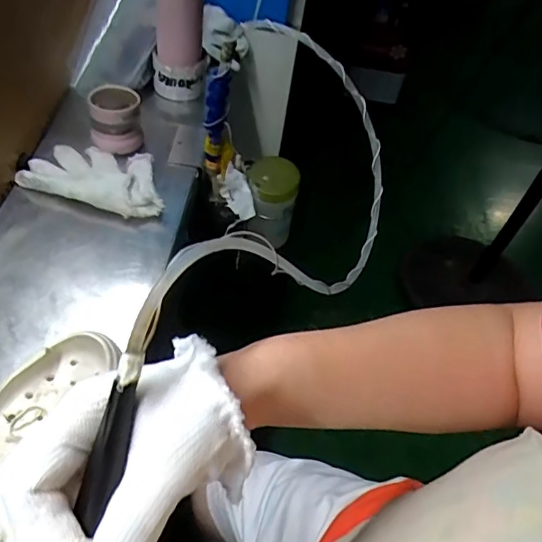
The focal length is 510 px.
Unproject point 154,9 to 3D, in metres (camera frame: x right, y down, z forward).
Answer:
(-0.163, -0.364, 0.711)

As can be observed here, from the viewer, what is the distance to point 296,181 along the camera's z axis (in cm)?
76.2

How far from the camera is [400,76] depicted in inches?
95.18

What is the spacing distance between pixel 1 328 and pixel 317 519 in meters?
0.36

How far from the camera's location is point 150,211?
24.80 inches

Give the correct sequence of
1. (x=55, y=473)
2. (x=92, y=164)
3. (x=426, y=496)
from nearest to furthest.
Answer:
(x=55, y=473) < (x=426, y=496) < (x=92, y=164)

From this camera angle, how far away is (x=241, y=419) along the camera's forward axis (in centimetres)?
21.9

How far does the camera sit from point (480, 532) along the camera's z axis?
0.690 feet

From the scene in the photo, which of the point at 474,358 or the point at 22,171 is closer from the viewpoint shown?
the point at 474,358

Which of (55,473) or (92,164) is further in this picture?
(92,164)

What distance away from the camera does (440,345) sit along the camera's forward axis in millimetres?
306

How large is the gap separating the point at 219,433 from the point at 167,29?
662mm

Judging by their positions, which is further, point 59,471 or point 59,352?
point 59,352

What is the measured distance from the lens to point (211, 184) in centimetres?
74.2

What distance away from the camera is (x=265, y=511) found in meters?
0.57

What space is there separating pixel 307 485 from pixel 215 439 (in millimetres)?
376

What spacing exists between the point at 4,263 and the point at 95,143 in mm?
222

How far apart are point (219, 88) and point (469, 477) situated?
487 mm

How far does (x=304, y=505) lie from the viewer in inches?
20.50

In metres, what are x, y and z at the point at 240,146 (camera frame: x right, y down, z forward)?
(-0.074, -0.303, 1.243)

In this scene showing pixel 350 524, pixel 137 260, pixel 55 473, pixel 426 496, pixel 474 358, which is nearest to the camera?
pixel 55 473

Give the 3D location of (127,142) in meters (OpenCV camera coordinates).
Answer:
(-0.194, -0.174, 0.692)

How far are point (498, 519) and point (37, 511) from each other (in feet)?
0.60
